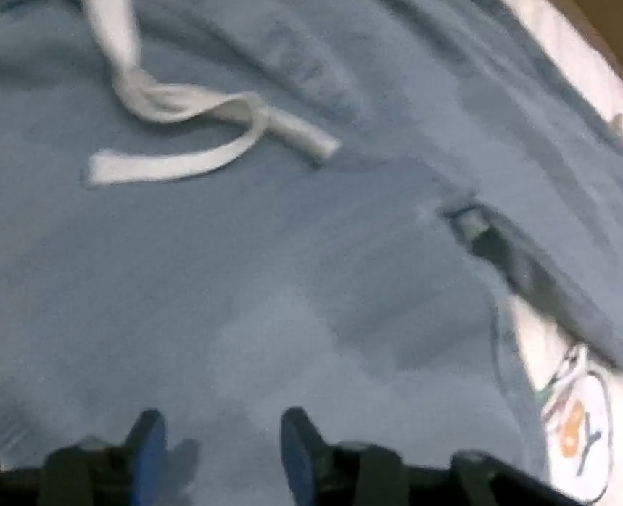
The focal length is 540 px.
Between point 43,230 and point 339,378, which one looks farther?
point 339,378

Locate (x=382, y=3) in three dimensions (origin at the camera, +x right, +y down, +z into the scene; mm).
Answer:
(61, -196, 391)

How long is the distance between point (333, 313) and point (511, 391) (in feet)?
0.513

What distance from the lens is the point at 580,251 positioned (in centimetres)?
43.4

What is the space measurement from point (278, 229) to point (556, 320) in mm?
248

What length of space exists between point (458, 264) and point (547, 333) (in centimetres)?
11.8

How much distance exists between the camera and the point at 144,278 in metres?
0.245

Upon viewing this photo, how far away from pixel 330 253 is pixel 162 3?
17.6cm

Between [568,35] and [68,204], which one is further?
[568,35]

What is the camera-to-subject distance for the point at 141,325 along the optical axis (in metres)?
0.239

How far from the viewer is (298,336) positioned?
272mm

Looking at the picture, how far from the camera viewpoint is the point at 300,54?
12.43 inches

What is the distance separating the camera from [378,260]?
1.003 feet

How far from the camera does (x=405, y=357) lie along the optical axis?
30.5 centimetres

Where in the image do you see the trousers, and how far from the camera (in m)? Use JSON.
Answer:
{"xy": [153, 219], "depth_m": 0.256}

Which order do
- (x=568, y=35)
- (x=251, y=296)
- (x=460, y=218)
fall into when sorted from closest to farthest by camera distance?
1. (x=251, y=296)
2. (x=460, y=218)
3. (x=568, y=35)

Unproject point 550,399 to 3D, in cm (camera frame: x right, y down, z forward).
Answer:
(18.3, 10.5, 36.8)

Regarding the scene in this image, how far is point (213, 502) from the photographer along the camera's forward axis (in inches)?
9.11
